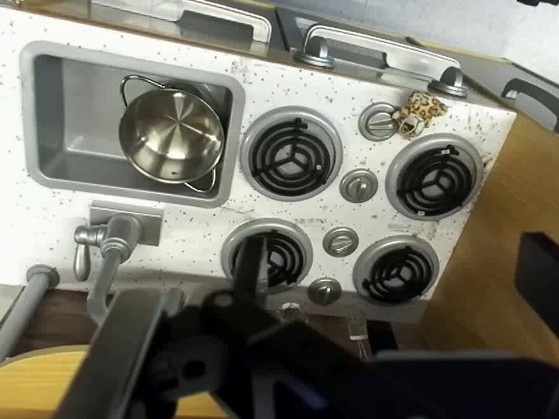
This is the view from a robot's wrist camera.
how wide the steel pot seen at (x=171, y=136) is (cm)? 12.7 cm
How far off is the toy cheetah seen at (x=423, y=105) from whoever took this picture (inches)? 22.8 in
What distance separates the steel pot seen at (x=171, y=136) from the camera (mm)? 591 mm
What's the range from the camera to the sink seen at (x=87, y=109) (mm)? 602 mm
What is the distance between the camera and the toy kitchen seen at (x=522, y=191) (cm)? 58.4 cm
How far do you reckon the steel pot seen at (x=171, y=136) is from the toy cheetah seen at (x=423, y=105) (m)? 0.321 m
